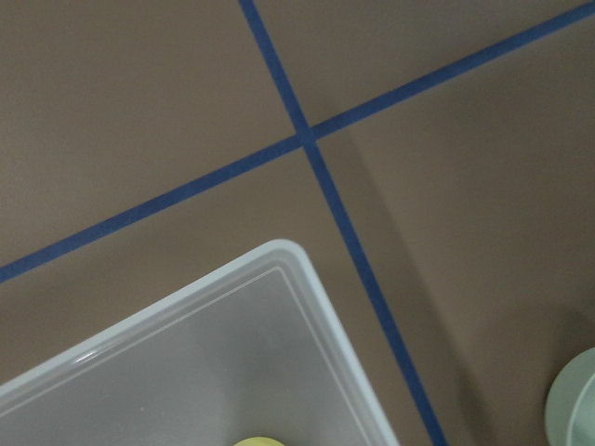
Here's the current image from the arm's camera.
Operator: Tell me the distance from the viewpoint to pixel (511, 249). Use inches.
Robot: 12.2 in.
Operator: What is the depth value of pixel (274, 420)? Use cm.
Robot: 30.0 cm.
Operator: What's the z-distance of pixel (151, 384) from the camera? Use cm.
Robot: 29.8 cm.
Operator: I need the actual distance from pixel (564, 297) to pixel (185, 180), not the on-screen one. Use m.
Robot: 0.283 m.
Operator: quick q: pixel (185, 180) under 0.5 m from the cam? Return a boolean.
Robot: True
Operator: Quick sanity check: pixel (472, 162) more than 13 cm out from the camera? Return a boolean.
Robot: True
